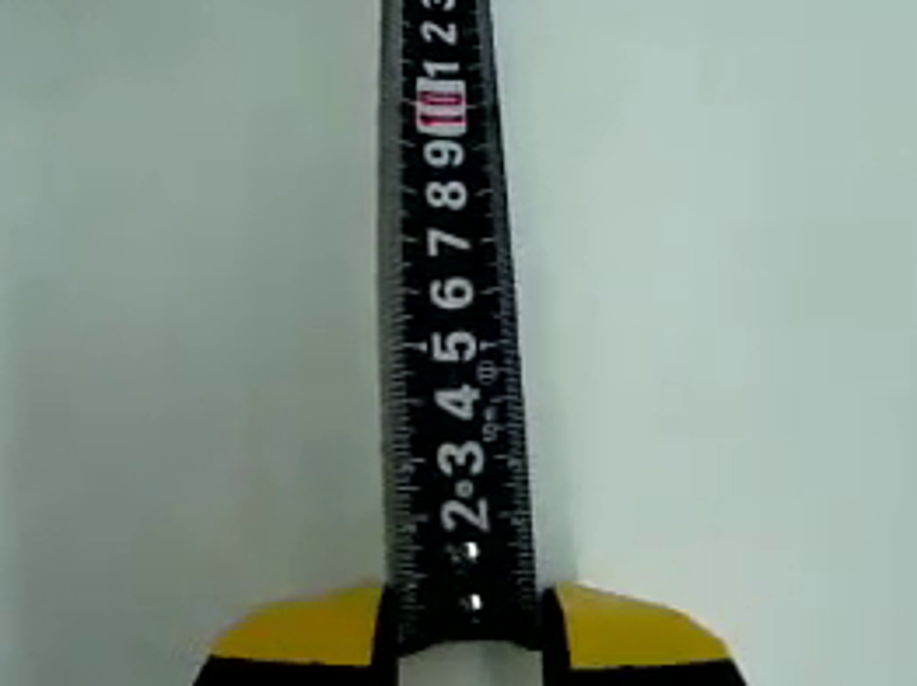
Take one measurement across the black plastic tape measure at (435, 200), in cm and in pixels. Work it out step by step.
Physical size ≈ 2.2 cm
Edges: (385, 202), (501, 198)
Size in pixels = sqrt((501 - 385)^2 + (202 - 198)^2) = 116 px
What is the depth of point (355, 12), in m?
0.17
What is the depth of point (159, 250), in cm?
15.2
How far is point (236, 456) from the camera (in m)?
0.14
